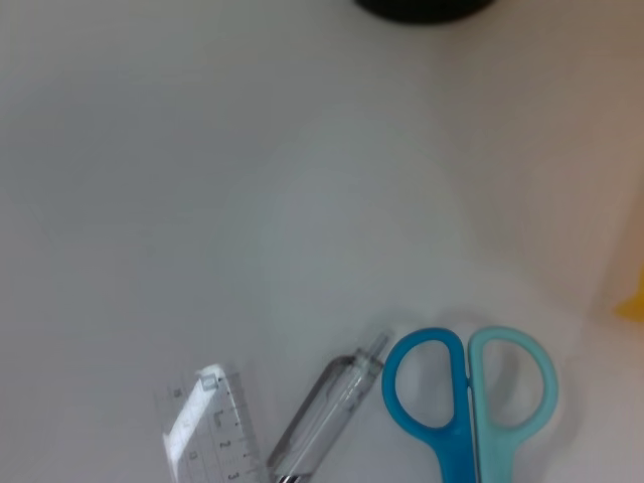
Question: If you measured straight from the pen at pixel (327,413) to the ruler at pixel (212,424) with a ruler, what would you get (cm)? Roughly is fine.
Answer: 4 centimetres.

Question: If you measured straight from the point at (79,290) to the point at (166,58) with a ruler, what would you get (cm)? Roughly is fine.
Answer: 10 centimetres.

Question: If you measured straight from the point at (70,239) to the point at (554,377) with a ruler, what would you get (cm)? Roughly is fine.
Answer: 18 centimetres.

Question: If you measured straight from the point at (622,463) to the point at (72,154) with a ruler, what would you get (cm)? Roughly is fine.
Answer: 23 centimetres.

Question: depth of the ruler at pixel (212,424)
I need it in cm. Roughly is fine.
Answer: 20 centimetres.

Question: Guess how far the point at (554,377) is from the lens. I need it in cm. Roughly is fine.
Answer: 20 centimetres.

